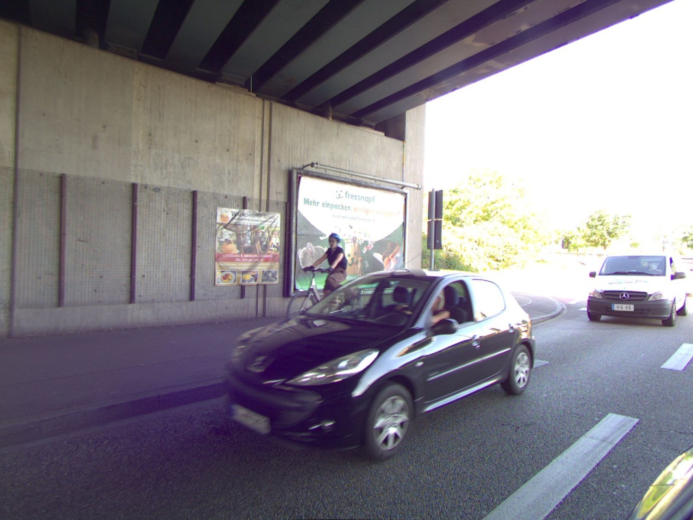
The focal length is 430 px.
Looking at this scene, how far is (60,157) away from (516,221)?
5589cm

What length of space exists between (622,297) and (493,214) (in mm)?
52694

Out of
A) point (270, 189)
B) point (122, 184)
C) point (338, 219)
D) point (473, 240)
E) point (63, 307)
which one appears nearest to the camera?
point (63, 307)

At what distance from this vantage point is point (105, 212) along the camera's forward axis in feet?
23.0

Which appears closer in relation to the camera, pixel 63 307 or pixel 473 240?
pixel 63 307

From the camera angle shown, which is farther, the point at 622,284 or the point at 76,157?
the point at 622,284

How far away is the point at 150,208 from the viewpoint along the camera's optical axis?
7.48 metres

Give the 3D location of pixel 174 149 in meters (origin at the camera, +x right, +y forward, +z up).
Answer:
(-3.14, 7.75, 1.95)

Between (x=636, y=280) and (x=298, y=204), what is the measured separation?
29.1 ft

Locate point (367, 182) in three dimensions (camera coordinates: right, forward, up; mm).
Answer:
(535, 10816, 1879)

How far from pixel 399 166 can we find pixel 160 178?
253 inches

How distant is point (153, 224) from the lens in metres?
7.52

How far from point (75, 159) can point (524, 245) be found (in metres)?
52.0

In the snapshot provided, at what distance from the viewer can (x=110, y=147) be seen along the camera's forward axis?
7029 millimetres

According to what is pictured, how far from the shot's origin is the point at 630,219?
50.3 m

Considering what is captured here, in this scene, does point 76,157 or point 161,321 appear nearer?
point 76,157

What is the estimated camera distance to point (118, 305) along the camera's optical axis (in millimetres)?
7165

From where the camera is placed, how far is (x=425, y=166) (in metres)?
12.8

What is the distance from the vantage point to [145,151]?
7412mm

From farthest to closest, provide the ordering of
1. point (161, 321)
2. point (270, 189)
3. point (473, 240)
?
point (473, 240) > point (270, 189) > point (161, 321)

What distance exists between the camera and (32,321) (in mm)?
6363

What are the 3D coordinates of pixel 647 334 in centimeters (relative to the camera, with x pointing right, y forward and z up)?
(640, 938, -152)

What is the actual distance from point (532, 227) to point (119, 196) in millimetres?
58981
